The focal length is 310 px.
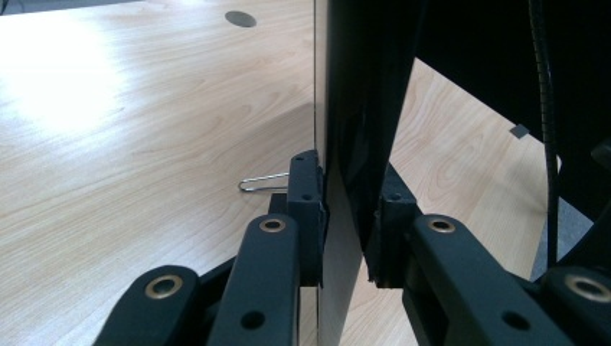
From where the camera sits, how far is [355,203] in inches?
3.19

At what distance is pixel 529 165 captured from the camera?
0.466m

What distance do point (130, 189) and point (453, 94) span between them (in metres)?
0.513

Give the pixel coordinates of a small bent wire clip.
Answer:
(262, 182)

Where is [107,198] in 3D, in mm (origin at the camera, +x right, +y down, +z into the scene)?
(-159, 20, 249)

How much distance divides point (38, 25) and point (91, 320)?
0.345m

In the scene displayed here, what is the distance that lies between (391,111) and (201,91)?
33.4 centimetres

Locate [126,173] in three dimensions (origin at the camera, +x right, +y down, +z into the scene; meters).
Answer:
(-0.154, 0.000, 0.267)

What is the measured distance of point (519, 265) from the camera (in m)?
0.332

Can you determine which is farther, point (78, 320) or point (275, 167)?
point (275, 167)

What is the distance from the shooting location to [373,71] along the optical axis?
0.061 metres

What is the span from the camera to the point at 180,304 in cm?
5.6

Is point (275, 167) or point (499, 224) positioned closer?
point (275, 167)

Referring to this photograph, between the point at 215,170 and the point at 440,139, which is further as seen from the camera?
the point at 440,139

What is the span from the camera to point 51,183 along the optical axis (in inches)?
9.58

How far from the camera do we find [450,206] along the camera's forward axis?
1.181ft

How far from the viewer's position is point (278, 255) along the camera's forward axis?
0.215ft

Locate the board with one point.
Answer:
(352, 92)
